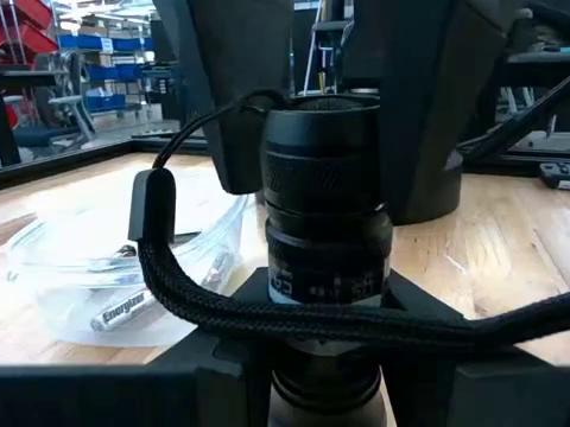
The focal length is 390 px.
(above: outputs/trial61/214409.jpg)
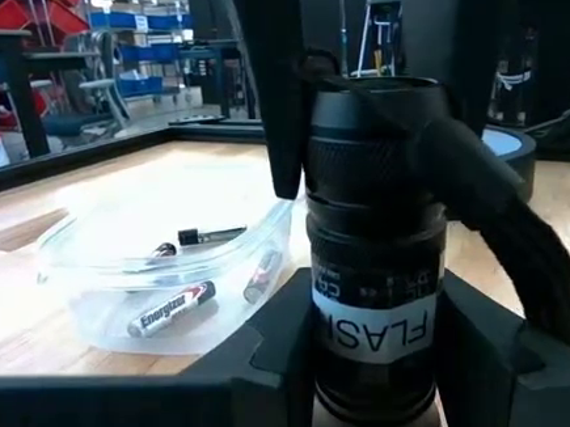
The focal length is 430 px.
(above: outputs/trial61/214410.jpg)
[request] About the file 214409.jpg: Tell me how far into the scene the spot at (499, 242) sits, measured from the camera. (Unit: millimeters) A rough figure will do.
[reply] Approximately 261 mm.
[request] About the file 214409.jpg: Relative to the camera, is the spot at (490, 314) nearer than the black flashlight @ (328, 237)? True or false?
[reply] false
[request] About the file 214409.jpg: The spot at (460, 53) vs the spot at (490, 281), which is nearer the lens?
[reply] The spot at (460, 53) sits closer.
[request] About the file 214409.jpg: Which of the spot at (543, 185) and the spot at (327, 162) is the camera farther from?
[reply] The spot at (543, 185) is deeper.
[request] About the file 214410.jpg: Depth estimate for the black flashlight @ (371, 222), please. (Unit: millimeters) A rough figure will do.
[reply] Depth: 74 mm.
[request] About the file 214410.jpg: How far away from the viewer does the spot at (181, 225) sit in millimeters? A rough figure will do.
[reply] I'd say 310 mm.
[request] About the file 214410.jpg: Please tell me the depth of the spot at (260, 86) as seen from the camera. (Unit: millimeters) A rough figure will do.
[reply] 76 mm or so.
